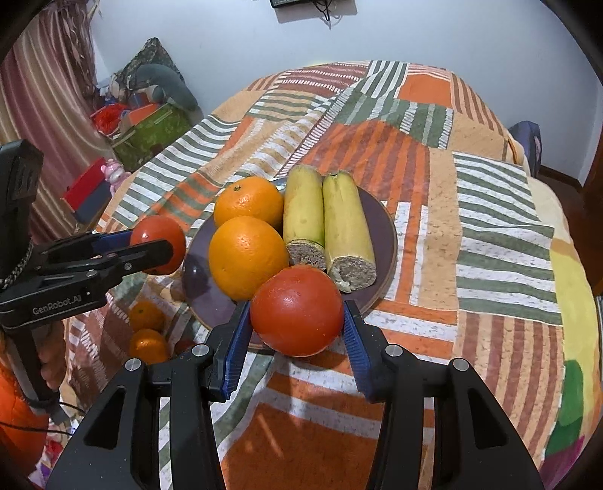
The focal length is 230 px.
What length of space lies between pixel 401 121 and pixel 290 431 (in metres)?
0.41

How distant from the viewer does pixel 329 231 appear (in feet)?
0.55

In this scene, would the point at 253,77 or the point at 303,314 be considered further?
the point at 253,77

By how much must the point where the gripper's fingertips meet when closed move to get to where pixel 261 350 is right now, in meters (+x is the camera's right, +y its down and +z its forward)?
(-0.025, 0.036, 0.027)

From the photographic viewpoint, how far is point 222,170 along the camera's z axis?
33.1 centimetres

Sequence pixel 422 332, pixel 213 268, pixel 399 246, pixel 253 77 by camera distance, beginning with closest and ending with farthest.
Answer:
pixel 422 332 → pixel 213 268 → pixel 399 246 → pixel 253 77

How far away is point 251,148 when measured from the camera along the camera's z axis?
0.35m

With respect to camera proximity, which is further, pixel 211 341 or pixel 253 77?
pixel 253 77

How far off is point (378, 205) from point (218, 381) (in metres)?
0.19

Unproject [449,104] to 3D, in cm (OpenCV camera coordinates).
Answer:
(31.1, -29.3, 32.3)

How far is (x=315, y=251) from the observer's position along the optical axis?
6.71 inches

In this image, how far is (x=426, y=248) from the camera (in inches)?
6.91

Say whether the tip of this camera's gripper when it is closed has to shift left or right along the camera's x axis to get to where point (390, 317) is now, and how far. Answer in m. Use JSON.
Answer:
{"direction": "right", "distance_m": 0.064}

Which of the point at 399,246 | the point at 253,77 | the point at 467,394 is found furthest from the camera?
the point at 253,77

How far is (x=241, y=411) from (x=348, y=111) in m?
0.44

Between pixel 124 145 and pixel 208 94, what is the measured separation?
667 millimetres

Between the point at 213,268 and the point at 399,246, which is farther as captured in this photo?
the point at 399,246

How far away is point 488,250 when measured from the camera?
6.08 inches

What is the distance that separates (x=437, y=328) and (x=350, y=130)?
0.938 ft

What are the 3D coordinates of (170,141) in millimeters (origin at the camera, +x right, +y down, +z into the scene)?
(-821, -720, 1269)

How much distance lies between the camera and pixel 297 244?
17.0 centimetres

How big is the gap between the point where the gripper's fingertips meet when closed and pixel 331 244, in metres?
0.06

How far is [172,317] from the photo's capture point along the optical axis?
0.19 meters

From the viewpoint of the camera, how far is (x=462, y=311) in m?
0.13

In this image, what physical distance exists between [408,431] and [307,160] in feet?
0.97

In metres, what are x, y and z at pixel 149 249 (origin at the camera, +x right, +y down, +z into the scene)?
(-0.098, 0.000, 0.136)

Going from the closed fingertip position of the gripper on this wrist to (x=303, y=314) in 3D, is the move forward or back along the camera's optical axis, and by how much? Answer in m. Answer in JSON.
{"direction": "back", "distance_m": 0.034}
